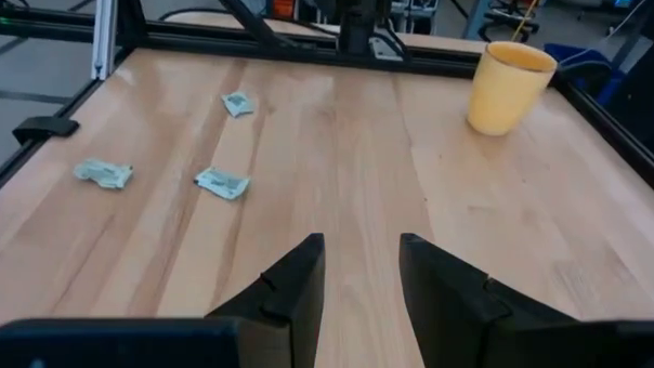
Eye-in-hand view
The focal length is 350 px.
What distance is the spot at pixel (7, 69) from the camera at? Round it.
~211 cm
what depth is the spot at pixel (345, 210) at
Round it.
~36 cm
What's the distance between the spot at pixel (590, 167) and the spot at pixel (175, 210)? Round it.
~51 cm
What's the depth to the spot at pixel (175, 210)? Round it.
~34 cm
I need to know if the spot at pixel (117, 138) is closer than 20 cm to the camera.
No
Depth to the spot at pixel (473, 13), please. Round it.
~231 cm
